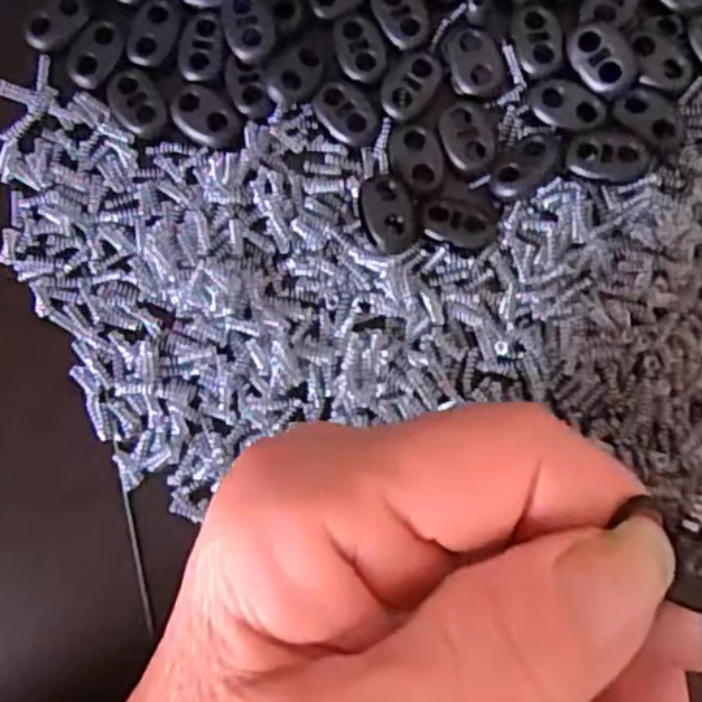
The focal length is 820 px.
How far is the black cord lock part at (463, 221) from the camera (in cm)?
22.4
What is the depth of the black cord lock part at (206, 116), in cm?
23.7
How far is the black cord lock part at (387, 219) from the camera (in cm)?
22.5
